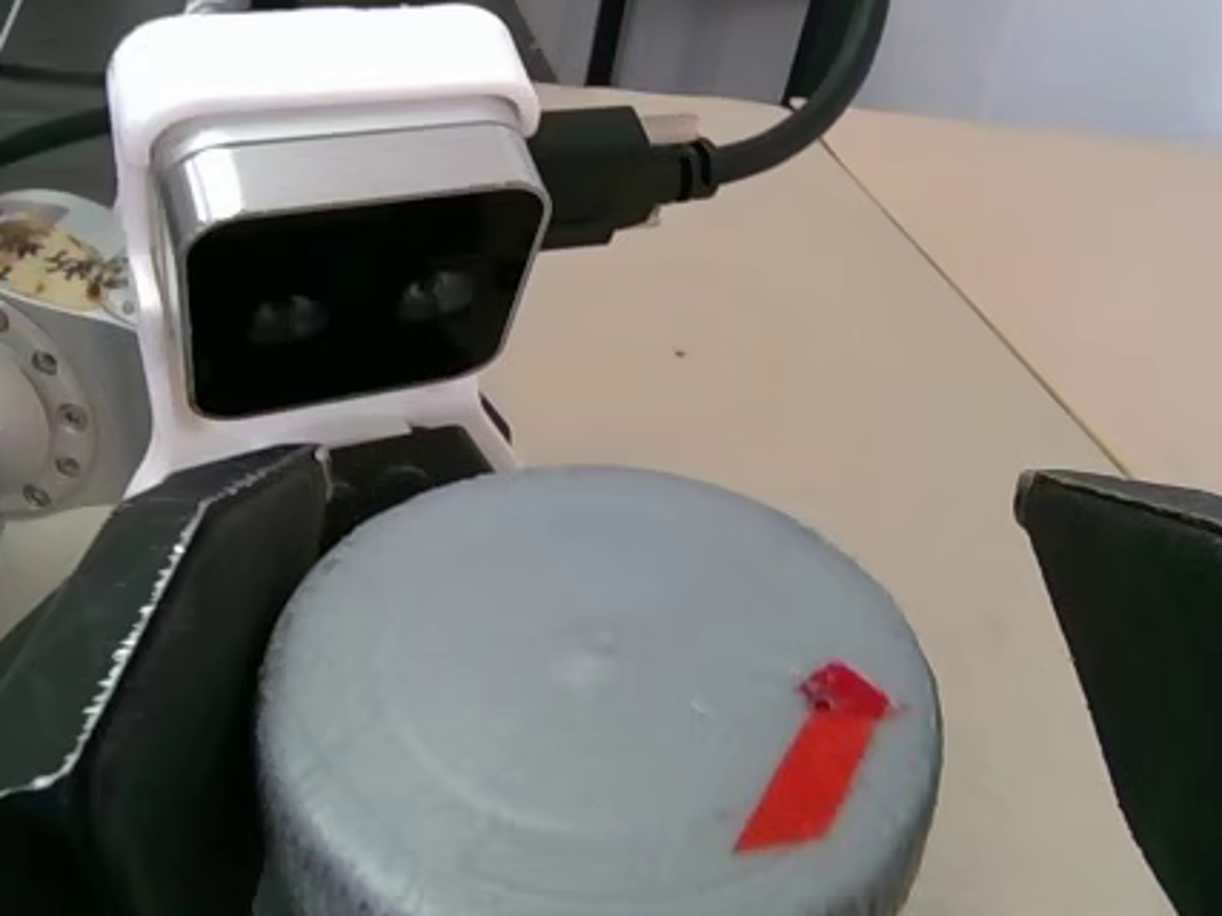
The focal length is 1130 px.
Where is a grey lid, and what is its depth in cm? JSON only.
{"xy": [533, 714], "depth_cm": 7.3}
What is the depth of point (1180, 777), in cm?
7.9
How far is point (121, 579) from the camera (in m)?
0.071
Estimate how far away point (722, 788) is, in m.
0.070
